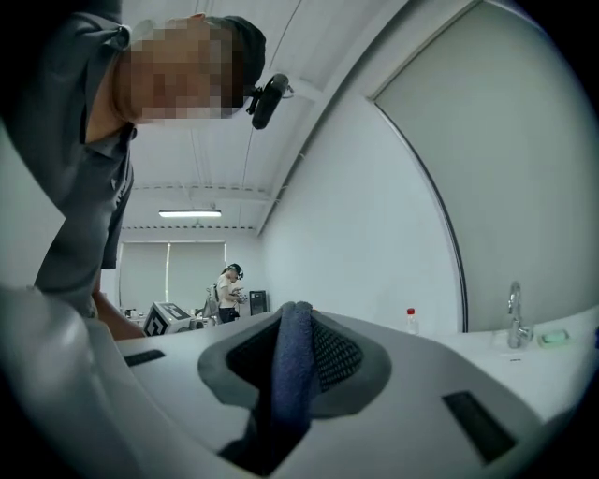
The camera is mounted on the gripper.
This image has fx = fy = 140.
**In this picture, how far from the camera is the surface at (333, 149) (metres)? Number only.**
1.19

**I want to know how far the surface at (395, 129) is from the camera. Measure in metres. Number only.**
0.67

**Compute the depth of the surface at (326, 149) in camera coordinates. Measure in metres. Number only.**
1.29

**Is distance camera to the surface at (242, 163) smaller than 1 meter?**
Nope

**Give me the direct distance from the surface at (395, 129) to the surface at (211, 181). Measure in metres. Number only.**
2.50

